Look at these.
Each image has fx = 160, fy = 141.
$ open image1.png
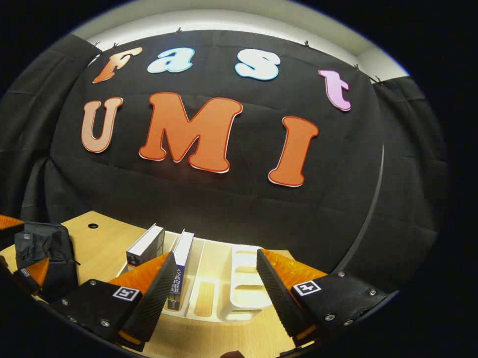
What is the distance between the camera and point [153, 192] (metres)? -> 0.594 m, roughly.
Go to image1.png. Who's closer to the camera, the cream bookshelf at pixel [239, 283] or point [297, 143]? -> Going with the cream bookshelf at pixel [239, 283].
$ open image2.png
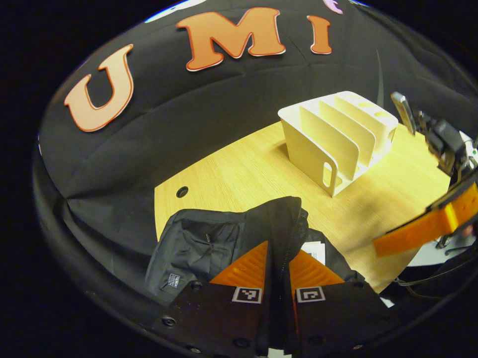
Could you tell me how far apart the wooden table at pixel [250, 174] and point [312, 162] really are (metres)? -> 0.217 m or so.
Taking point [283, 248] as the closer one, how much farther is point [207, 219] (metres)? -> The gap is 0.253 m.
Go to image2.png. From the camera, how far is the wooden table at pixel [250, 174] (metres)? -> I'd say 0.528 m.
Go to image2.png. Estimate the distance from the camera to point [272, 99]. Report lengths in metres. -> I'd say 0.592 m.
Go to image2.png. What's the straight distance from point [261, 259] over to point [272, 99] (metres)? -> About 0.677 m apart.
